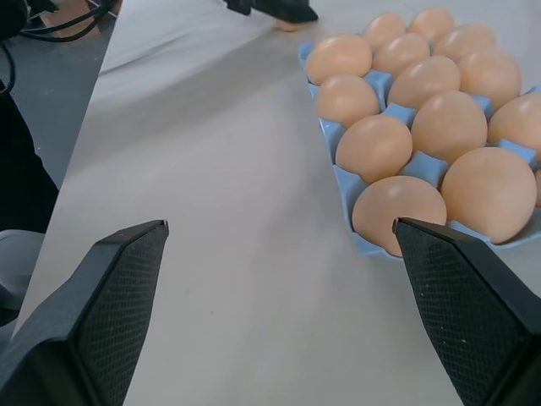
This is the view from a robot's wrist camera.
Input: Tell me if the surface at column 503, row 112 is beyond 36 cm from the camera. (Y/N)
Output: N
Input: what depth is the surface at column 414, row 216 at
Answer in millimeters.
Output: 141 mm
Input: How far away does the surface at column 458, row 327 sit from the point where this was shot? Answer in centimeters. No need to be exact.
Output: 7 cm
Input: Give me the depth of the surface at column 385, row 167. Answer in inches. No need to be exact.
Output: 7 in
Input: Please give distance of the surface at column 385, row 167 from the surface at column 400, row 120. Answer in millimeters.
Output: 40 mm
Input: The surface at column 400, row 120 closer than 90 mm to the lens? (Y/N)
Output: N
